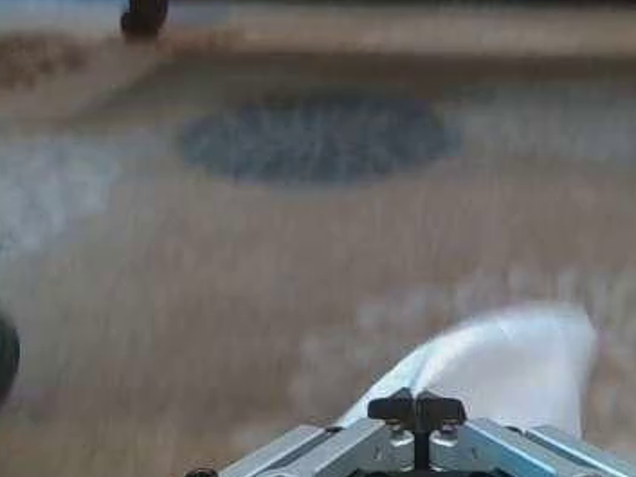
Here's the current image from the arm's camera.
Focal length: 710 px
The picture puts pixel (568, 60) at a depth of 126.6 cm.
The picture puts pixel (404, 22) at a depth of 164.9 cm.
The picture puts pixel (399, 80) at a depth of 117.9 cm.
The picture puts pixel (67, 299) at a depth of 58.5 cm.
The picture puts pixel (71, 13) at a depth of 186.3 cm.
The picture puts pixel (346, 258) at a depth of 62.3 cm.
